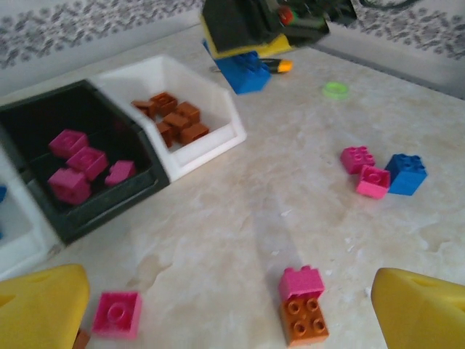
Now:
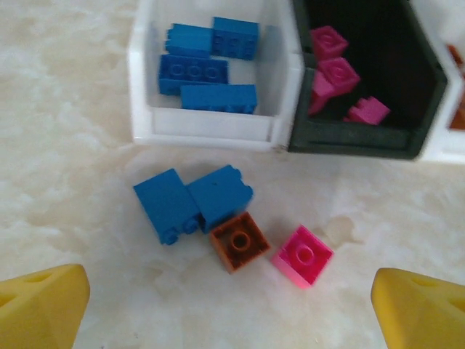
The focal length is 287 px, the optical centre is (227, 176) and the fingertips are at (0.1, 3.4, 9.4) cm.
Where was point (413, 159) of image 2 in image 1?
[169, 183]
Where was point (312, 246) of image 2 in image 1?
[122, 299]
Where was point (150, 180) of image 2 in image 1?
out of view
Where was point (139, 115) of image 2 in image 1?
out of view
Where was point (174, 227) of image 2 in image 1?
out of view
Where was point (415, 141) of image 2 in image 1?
[157, 173]
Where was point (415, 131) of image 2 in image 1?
[150, 167]
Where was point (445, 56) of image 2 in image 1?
[135, 112]
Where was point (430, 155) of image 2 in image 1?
[175, 174]
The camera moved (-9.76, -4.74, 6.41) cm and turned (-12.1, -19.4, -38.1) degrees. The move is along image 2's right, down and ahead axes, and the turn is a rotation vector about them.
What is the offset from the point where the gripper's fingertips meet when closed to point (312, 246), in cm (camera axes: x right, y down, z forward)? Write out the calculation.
In image 1: (122, 299)
Lens distortion: small
Corrected for the turn = (122, 299) rotated by (12.1, 19.4, 38.1) degrees = (192, 179)
Disparity in x = 192 - 312 = -120 px
Pixels from centre = 192 - 227 = -35 px
Depth = (focal length * move right - pixels from centre * move ahead) / disparity = (287 * (-9.76) - (-35) * 6.41) / (-120) = (-2801.12 - (-224.35)) / (-120) = -2576.77 / (-120) = 21.5 cm
Right of the camera = (x - centre x) * depth / focal length = (312 - 227) * 21.5 / 287 = 6.4 cm
Down from the camera = (y - centre y) * depth / focal length = (246 - 176) * 21.5 / 287 = 5.2 cm
Offset = (right, down, depth) - fingertips = (6.4, 5.2, 21.5) - (0.1, 3.4, 9.4) = (6.3, 1.8, 12.1) cm
Between the fingers? no
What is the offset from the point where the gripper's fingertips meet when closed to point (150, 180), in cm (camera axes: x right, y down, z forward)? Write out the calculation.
In image 1: out of view, so can't triangulate
Depth by eye: about 20.0 cm
Right of the camera = (x - centre x) * depth / focal length = (150 - 227) * 20.0 / 287 = -5.4 cm
Down from the camera = (y - centre y) * depth / focal length = (180 - 176) * 20.0 / 287 = 0.3 cm
Offset = (right, down, depth) - fingertips = (-5.4, 0.3, 20.0) - (0.1, 3.4, 9.4) = (-5.5, -3.1, 10.6) cm
Between the fingers? no
